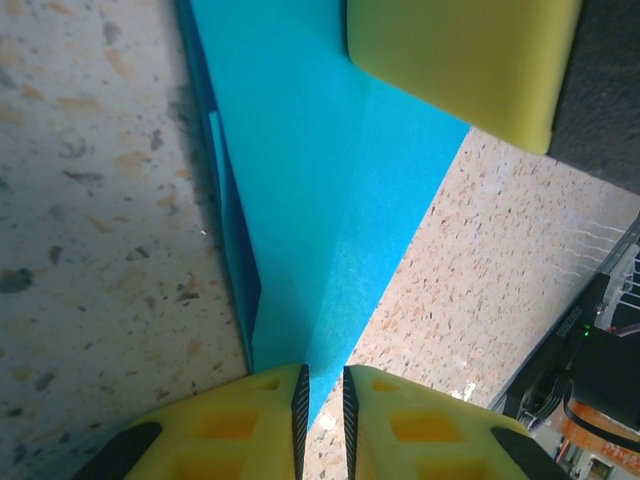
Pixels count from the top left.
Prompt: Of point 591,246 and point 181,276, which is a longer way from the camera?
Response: Point 591,246.

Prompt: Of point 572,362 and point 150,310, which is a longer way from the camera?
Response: Point 572,362.

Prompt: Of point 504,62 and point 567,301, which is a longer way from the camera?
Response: Point 567,301.

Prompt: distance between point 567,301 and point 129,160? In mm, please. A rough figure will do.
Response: 353 mm.

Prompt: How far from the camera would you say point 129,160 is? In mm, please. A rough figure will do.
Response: 53 mm.

